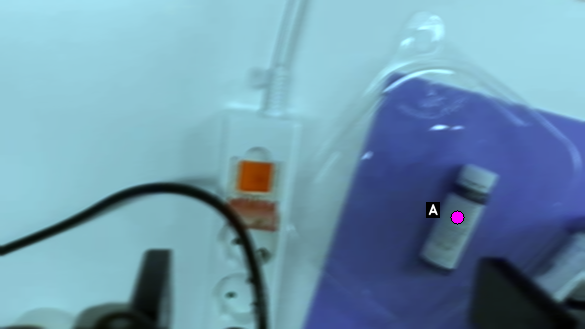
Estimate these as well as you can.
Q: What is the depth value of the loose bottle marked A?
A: 15.1 in
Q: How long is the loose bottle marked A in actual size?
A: 3.0 in
